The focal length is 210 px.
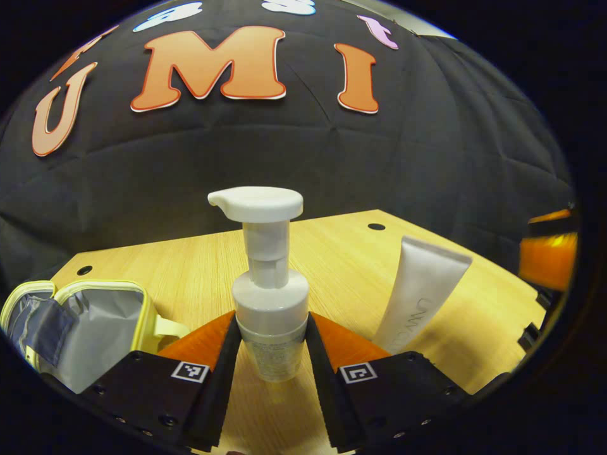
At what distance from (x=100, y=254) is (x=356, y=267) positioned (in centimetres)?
72.5

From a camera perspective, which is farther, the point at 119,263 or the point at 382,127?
the point at 382,127

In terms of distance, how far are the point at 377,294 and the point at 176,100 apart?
2.061ft

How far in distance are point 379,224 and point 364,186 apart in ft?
0.527

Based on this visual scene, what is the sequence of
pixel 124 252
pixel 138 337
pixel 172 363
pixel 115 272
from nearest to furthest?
pixel 172 363, pixel 138 337, pixel 115 272, pixel 124 252

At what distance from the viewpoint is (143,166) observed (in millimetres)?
355

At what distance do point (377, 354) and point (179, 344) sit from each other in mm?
107

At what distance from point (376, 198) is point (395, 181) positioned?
12.3 centimetres

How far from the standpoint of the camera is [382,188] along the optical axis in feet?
2.365

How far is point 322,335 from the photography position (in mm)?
107

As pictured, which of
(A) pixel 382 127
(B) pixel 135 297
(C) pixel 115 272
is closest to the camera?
(B) pixel 135 297

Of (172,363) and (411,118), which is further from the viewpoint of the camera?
(411,118)

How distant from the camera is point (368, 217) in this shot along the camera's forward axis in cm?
68.7

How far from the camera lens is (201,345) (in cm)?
8.2

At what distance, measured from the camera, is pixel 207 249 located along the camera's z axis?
45.8 centimetres

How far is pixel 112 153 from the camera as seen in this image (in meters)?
0.294

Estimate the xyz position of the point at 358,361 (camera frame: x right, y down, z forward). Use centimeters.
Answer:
(3.0, 7.3, 7.6)

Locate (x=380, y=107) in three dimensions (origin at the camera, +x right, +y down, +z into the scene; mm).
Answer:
(290, -471, 552)

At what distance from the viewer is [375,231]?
563mm

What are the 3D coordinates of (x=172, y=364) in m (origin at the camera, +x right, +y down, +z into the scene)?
(-0.052, 0.066, 0.053)

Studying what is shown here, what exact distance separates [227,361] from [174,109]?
1.758 feet

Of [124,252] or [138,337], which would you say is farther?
[124,252]

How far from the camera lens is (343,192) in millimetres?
654
